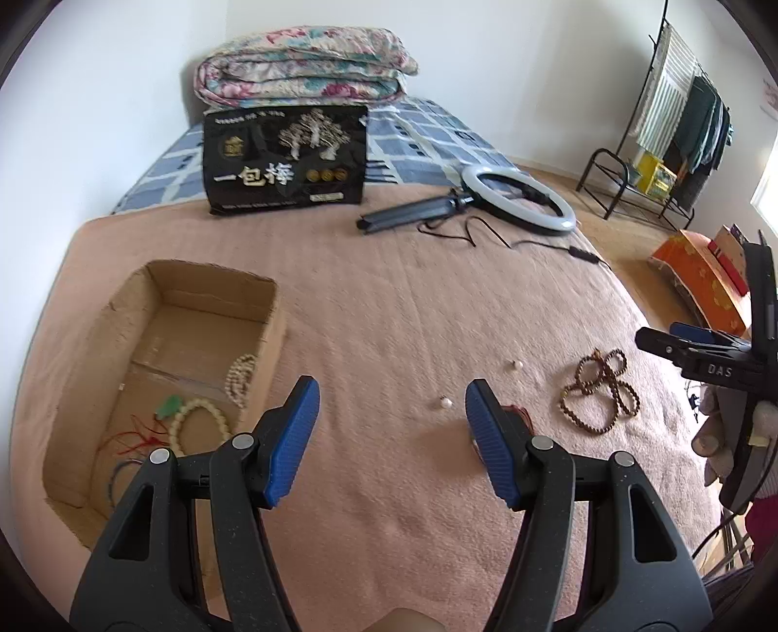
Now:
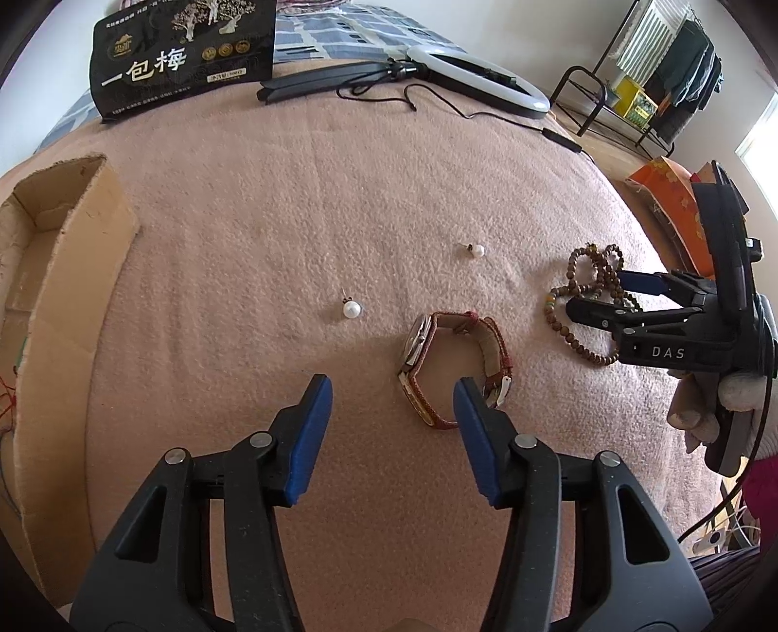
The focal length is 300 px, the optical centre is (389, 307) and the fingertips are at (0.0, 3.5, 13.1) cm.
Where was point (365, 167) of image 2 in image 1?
[446, 303]
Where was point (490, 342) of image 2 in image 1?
[523, 422]
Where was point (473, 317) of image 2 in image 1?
[514, 407]
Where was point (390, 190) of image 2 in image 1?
[464, 322]
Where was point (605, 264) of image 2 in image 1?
[605, 365]
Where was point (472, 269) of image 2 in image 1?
[514, 377]
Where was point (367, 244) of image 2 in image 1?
[452, 362]
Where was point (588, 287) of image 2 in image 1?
[591, 382]
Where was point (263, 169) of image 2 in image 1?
[378, 300]
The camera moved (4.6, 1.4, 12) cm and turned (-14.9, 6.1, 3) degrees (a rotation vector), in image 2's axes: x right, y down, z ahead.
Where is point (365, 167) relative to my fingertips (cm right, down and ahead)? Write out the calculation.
In image 1: (446, 303)
Lens distortion: too large to triangulate
Depth ≈ 21.9 cm
Right of the camera ≈ -1.9 cm
Down from the camera ≈ -11.1 cm
From the fingertips = (right, down, depth) − fingertips = (-1.9, -11.1, 21.9) − (0.0, 3.5, 13.1) = (-1.9, -14.6, 8.8) cm
Between the fingers? no
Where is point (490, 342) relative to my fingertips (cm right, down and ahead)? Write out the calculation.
In image 1: (523, 422)
Lens distortion: too large to triangulate
Depth ≈ 15.9 cm
Right of the camera ≈ 5.6 cm
Down from the camera ≈ 1.9 cm
From the fingertips = (right, down, depth) − fingertips = (5.6, 1.9, 15.9) − (0.0, 3.5, 13.1) = (5.6, -1.6, 2.8) cm
Between the fingers? no
